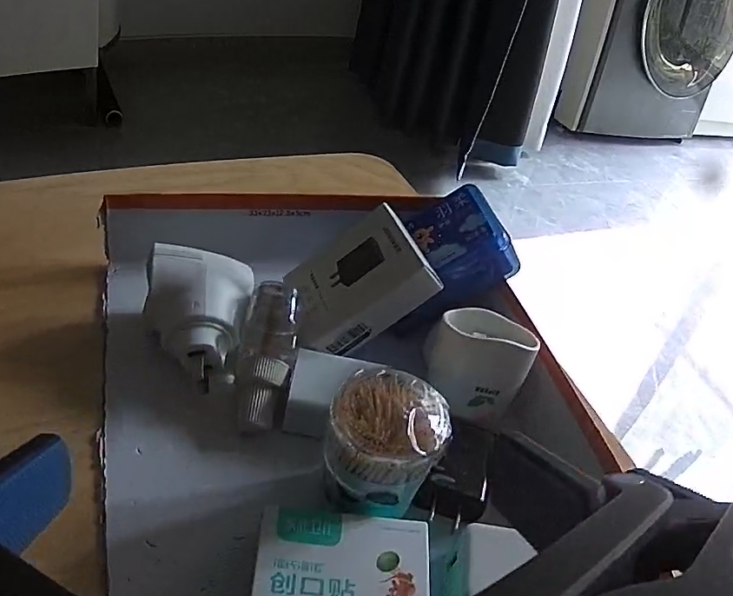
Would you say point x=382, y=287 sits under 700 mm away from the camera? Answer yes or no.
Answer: Yes
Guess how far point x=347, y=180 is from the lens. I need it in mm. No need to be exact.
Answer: 514
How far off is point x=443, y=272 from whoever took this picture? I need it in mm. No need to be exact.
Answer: 355
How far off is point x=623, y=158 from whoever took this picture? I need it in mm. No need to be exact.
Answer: 1752
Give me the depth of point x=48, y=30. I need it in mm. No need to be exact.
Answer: 1009
